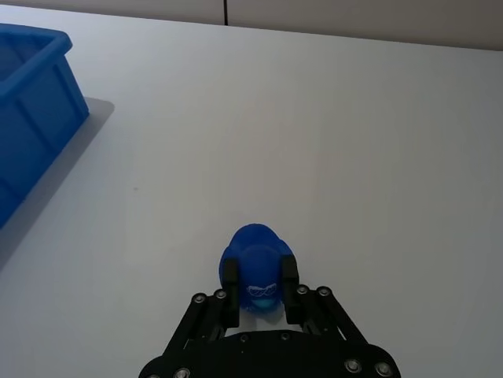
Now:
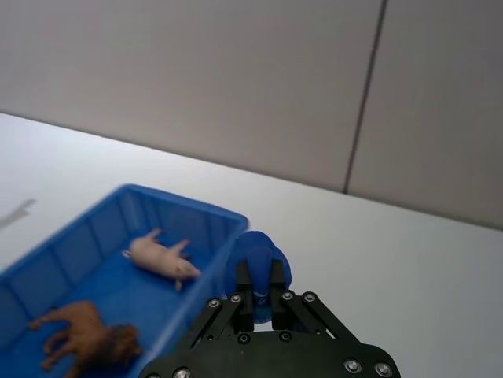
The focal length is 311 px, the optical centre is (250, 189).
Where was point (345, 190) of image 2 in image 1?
[225, 23]
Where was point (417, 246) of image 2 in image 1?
[303, 64]
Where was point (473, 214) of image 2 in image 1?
[362, 25]
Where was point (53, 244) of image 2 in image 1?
out of view
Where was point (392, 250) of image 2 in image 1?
[275, 72]
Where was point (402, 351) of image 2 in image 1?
[277, 160]
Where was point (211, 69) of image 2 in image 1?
out of view
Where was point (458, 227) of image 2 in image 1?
[347, 42]
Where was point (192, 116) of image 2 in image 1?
out of view
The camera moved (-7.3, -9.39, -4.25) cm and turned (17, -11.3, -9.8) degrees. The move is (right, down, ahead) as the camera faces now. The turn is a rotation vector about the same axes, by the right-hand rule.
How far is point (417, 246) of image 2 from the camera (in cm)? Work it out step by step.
Match in image 1: (303, 64)
Lens distortion: small
Corrected for the turn = (303, 64) rotated by (-17, 11.3, 9.8) degrees = (376, 174)
Disparity in y = 174 - 246 = -72 px
Pixels from centre = 174 - 189 = -15 px
Depth = (focal length * move down - pixels from centre * move ahead) / disparity = (311 * (-9.39) - (-15) * (-4.25)) / (-72) = (-2920.29 - 63.75) / (-72) = -2984.04 / (-72) = 41.4 cm
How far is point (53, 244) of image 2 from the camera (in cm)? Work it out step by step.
Match in image 1: out of view, so can't triangulate
Depth by eye: about 31.3 cm
